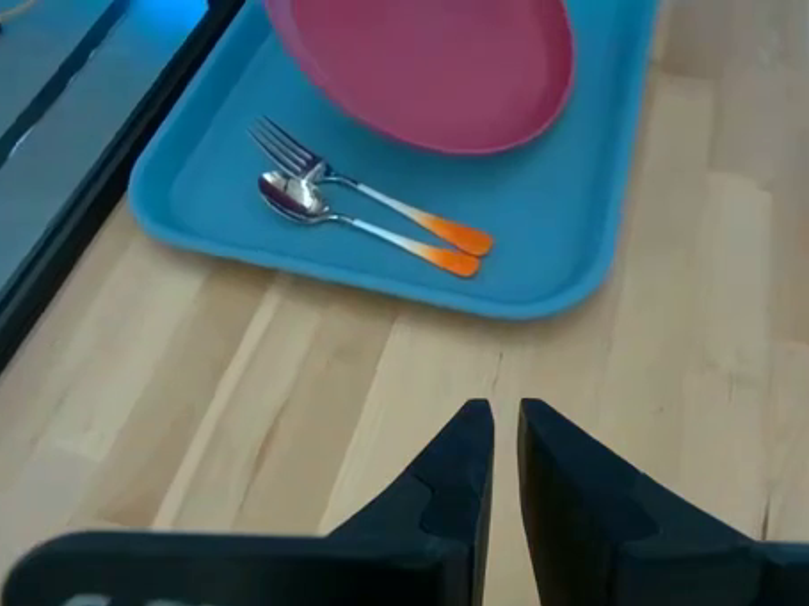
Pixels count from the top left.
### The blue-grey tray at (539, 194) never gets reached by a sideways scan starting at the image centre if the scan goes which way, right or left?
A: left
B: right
A

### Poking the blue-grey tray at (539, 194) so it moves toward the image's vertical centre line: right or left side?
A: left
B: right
B

